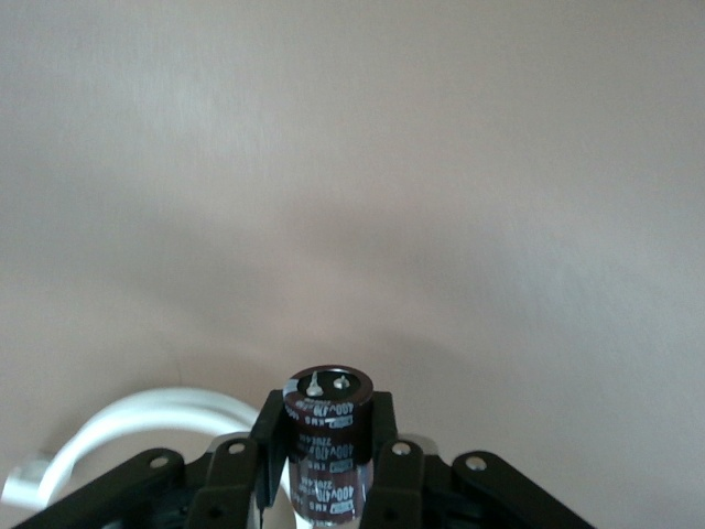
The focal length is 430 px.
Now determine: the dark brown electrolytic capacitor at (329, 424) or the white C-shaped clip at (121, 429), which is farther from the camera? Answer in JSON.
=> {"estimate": "white C-shaped clip"}
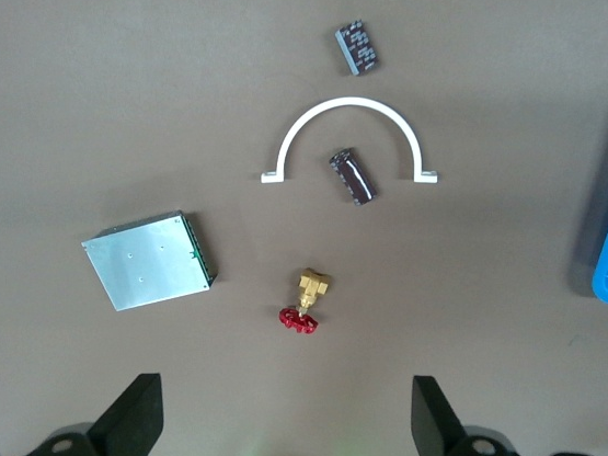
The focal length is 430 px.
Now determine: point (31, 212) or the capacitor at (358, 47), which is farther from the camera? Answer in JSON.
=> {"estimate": "point (31, 212)"}
